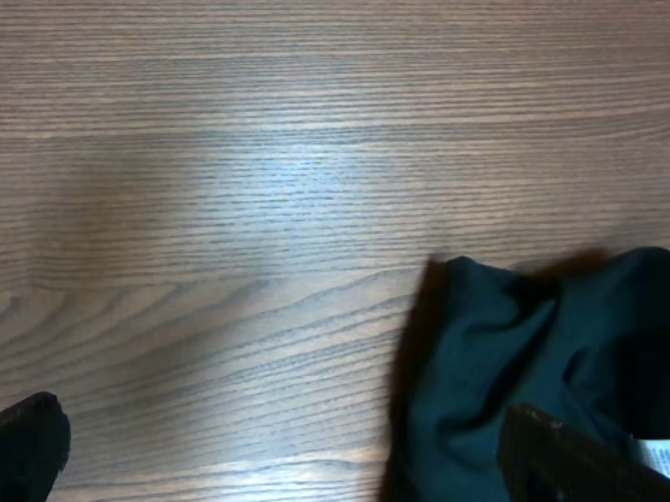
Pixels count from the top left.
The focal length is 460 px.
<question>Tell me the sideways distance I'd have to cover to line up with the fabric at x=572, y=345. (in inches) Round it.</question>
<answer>Estimate: 7 inches right.</answer>
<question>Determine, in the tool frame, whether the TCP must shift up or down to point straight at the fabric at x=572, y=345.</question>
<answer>It's down.</answer>
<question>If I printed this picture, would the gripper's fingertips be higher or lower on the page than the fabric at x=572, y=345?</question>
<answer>In the picture, the gripper's fingertips appear lower than the fabric at x=572, y=345.</answer>
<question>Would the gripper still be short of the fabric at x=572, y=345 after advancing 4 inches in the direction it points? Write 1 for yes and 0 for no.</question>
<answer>1</answer>
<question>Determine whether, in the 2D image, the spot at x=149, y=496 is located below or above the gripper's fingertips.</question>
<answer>The spot at x=149, y=496 appears below the gripper's fingertips in the 2D image.</answer>
